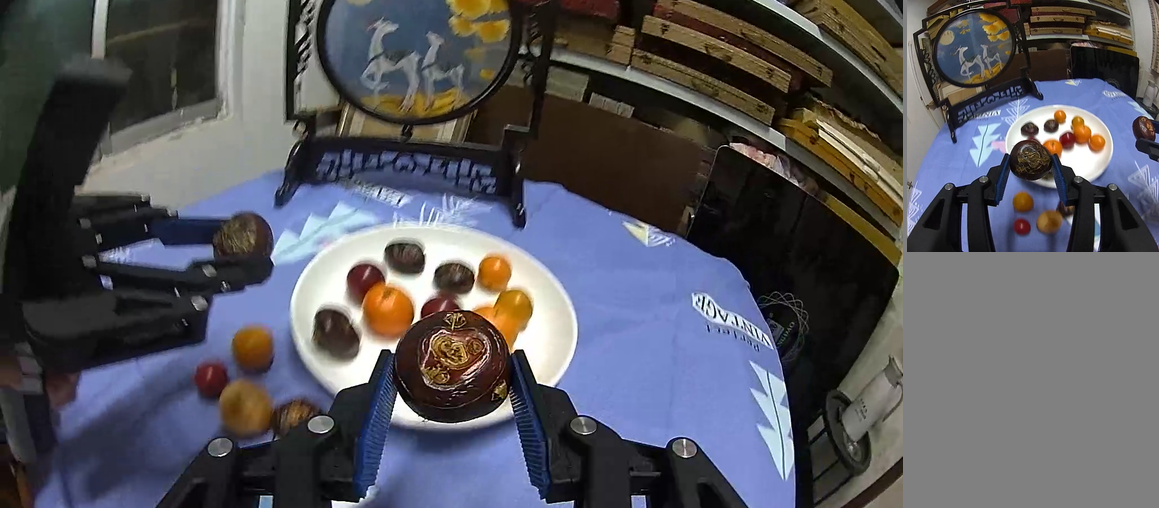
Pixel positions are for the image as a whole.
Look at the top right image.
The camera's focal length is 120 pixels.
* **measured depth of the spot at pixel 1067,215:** 0.150 m
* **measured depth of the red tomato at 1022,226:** 0.136 m
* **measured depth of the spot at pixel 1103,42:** 0.922 m
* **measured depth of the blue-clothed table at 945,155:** 0.295 m
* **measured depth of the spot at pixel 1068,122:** 0.339 m
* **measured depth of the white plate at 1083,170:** 0.219 m
